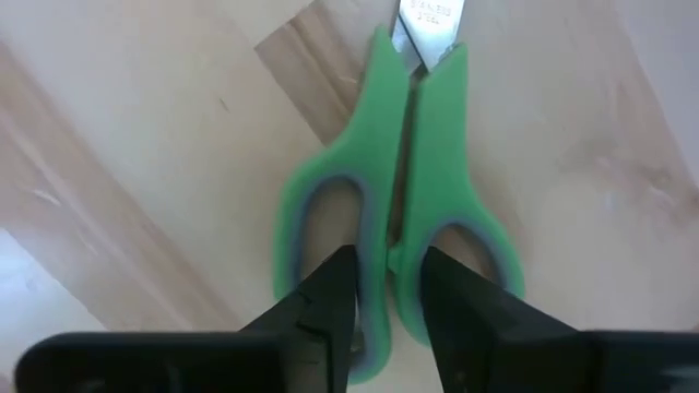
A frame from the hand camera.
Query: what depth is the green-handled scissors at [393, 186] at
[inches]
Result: around 3.9 inches
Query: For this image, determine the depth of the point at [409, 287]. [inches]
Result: around 3.9 inches
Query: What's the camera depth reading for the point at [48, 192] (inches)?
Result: around 4.0 inches
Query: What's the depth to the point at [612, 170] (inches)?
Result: around 4.1 inches
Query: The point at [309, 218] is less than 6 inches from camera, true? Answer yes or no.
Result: yes
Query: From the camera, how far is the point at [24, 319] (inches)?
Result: around 4.3 inches
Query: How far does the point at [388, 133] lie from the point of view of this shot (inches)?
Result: around 3.7 inches
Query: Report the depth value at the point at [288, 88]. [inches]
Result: around 3.8 inches
